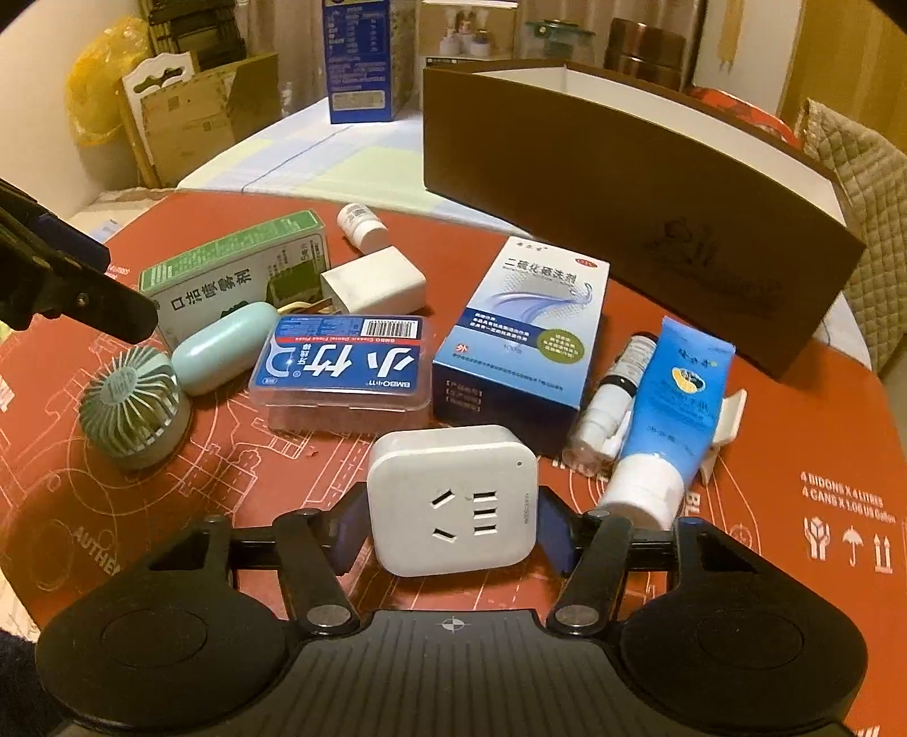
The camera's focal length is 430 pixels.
(1) If one arm comes in from the left edge of the photo and another from the right, which arm is nearer to the white cap at pixel x=644, y=492, left or right?
Solution: right
(2) If this photo were printed mirror-reversed across a two-page spread, which page would the white cap at pixel x=644, y=492 be on, left or right?
Solution: left
